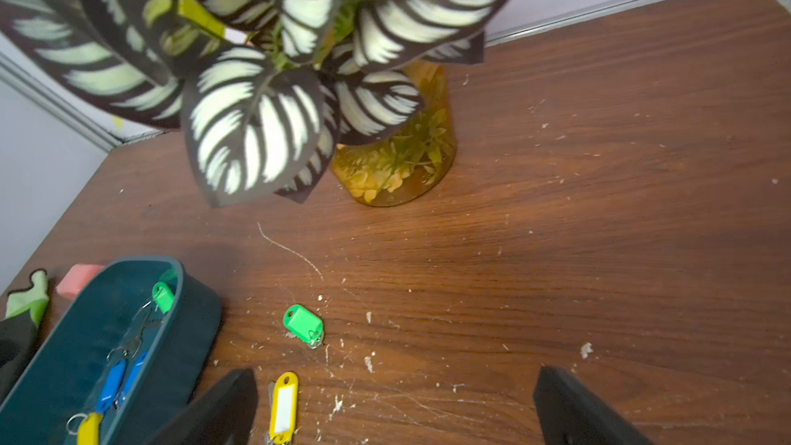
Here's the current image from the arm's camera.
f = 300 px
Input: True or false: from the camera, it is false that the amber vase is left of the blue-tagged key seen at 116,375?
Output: True.
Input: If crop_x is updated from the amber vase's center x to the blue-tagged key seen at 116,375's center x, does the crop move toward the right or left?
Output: Left.
